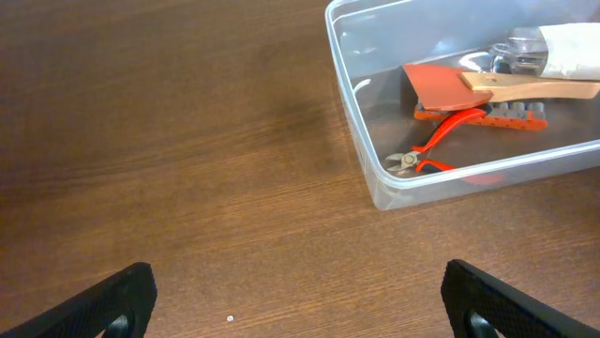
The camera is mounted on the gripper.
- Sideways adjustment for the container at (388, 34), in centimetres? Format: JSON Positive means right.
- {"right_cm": 8.6}
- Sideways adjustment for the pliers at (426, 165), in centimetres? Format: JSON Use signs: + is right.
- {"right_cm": 11.9}
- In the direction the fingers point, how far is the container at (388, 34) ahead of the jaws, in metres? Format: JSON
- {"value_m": 0.259}
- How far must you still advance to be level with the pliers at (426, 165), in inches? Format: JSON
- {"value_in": 7.6}
